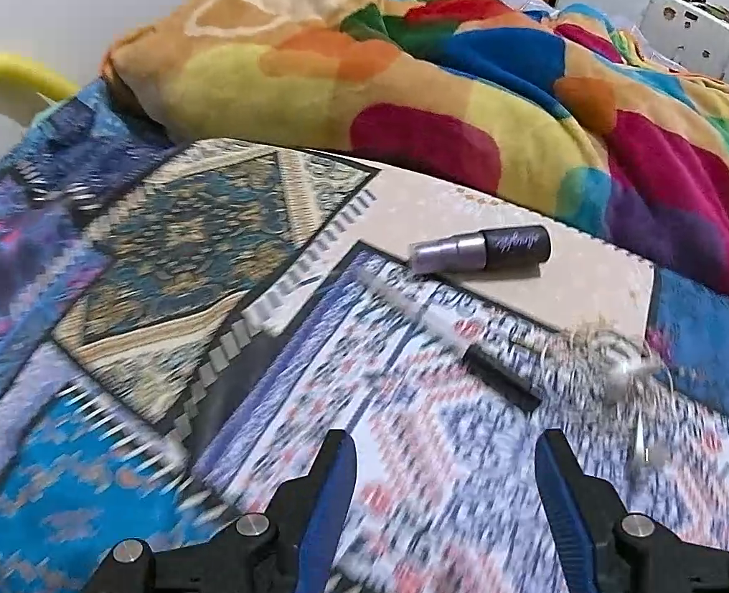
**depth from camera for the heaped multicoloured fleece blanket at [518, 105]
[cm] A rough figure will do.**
35

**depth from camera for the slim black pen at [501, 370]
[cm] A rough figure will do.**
21

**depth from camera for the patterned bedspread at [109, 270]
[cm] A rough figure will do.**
27

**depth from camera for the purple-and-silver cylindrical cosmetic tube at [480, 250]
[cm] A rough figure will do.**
25

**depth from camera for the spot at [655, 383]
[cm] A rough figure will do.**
21

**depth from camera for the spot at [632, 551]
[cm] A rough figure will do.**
6

